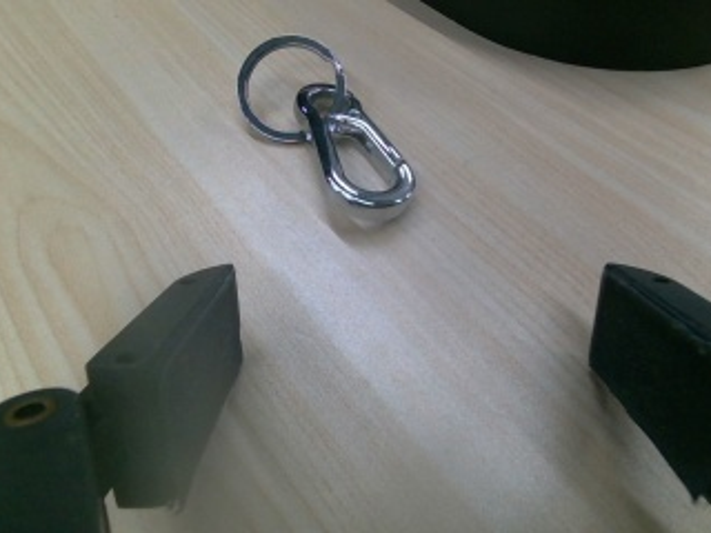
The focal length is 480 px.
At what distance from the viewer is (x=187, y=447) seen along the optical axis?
0.225 feet

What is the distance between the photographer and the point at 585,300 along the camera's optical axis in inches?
4.25

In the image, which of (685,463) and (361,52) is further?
(361,52)

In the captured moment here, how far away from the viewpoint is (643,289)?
7.5 centimetres

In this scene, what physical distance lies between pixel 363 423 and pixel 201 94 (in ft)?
0.353

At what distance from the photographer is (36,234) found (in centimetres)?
12.3

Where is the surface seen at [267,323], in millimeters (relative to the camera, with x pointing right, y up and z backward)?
(-19, -13, -109)

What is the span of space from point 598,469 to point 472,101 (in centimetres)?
10.2

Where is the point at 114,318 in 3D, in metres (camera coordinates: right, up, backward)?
(-0.054, -0.012, -0.111)

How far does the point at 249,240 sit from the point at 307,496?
60 millimetres

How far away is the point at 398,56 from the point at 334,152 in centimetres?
4.9

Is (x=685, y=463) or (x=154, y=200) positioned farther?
(x=154, y=200)

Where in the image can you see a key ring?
(341, 141)

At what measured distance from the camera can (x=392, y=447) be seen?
0.095m

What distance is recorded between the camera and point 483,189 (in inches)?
4.90

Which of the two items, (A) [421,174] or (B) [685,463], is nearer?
(B) [685,463]

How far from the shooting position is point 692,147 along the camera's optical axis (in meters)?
0.128

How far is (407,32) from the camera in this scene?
0.514ft
